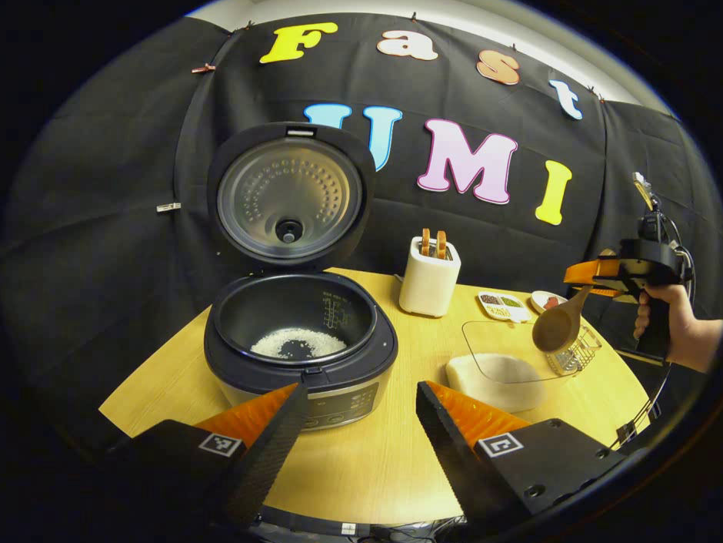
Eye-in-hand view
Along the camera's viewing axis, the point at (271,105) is 658 millimetres out.
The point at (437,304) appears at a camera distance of 568 millimetres.
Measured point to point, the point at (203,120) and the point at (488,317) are 1271 millimetres apart.
